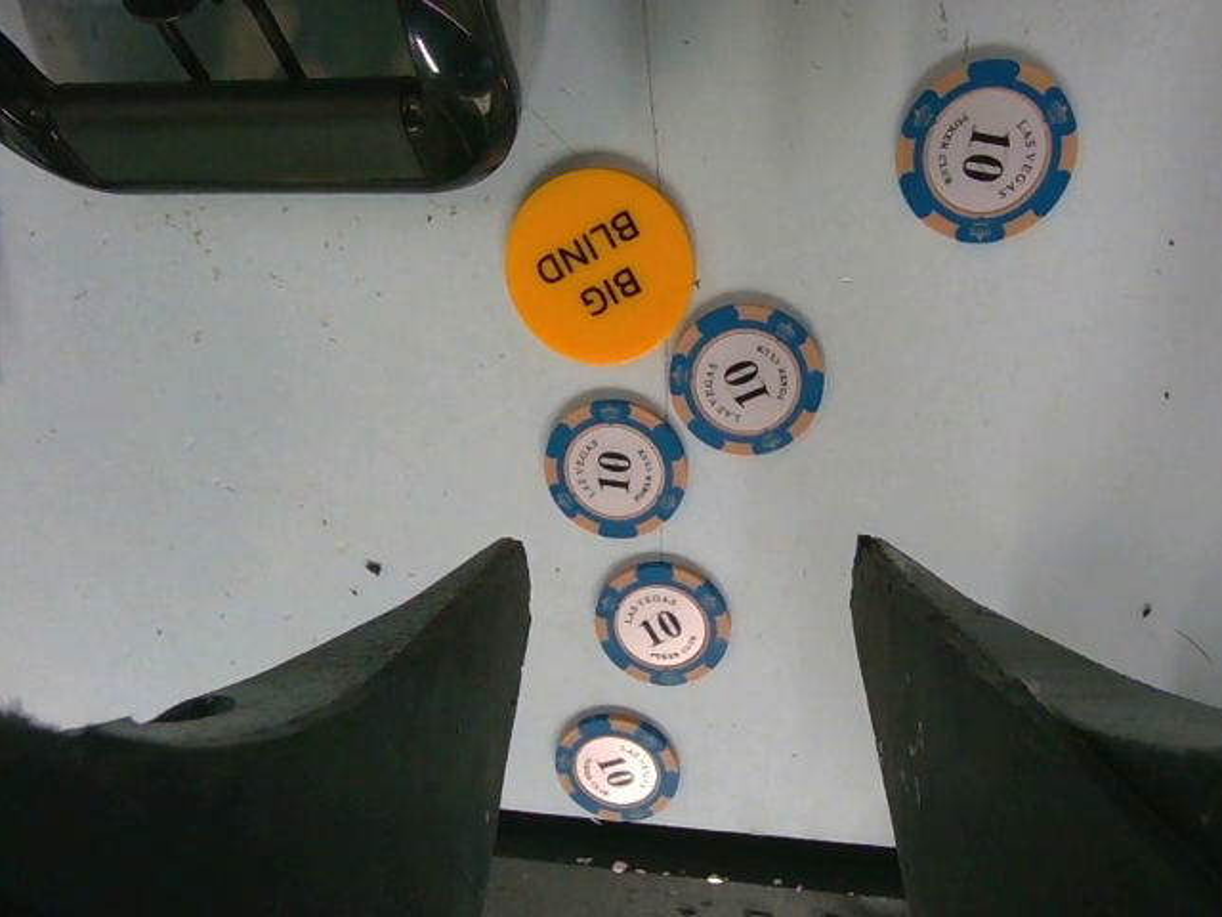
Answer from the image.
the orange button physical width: 5 centimetres
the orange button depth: 21 centimetres
